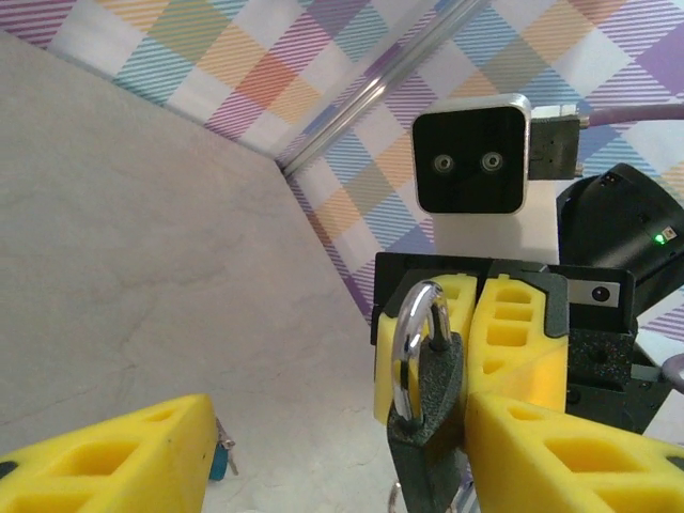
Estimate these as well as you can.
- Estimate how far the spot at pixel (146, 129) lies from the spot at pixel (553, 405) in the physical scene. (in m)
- It's about 0.606 metres.
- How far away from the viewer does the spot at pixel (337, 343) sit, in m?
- Around 0.629 metres.
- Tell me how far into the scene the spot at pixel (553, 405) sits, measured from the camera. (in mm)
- Roughly 106 millimetres.
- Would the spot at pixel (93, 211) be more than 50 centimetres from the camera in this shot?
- no
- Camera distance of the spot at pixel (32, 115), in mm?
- Roughly 422 millimetres from the viewpoint.
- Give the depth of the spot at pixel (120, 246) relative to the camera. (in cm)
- Looks like 40.8 centimetres.
